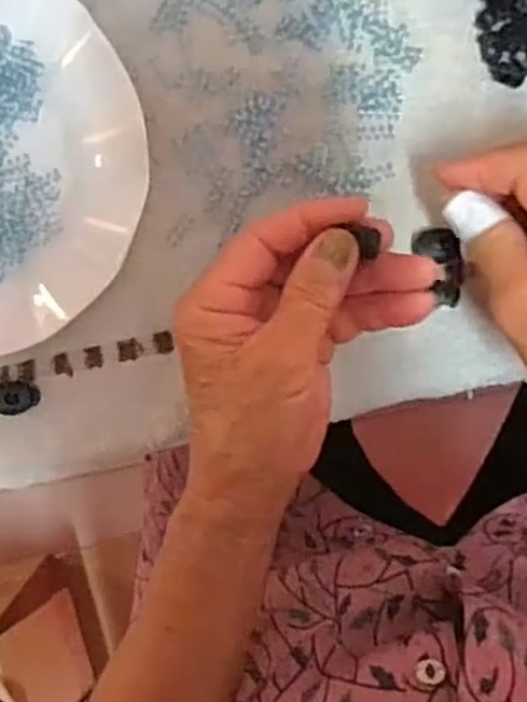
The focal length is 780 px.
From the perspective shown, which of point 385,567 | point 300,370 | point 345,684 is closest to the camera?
point 300,370

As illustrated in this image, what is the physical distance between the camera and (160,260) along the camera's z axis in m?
0.384

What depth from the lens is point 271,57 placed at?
38.3cm

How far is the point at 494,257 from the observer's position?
1.086 ft

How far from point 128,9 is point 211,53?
0.154ft

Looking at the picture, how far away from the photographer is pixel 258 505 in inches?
12.91

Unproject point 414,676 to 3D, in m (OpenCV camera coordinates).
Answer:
(0.065, 0.142, 0.346)

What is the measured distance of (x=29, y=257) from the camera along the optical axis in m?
0.378

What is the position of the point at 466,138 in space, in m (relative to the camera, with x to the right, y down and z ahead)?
(0.097, -0.104, 0.386)

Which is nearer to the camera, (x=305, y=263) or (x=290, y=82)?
(x=305, y=263)

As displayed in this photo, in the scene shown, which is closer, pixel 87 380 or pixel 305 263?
pixel 305 263

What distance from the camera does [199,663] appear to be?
1.152 feet

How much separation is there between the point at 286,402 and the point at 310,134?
0.148 metres

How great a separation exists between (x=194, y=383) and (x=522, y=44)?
0.758 feet

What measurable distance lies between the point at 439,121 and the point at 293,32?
0.083 meters

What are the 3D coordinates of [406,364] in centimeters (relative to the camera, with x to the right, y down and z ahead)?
(7.1, 0.7, 39.7)

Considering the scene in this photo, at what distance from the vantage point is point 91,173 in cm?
37.7

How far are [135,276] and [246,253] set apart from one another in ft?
0.285

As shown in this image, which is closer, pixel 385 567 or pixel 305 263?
pixel 305 263

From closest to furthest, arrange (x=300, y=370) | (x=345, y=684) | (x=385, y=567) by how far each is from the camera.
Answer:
(x=300, y=370) < (x=345, y=684) < (x=385, y=567)

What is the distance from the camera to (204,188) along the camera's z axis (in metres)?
0.385

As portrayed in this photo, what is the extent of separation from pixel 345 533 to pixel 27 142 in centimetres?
29.8

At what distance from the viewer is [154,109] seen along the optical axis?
382 mm
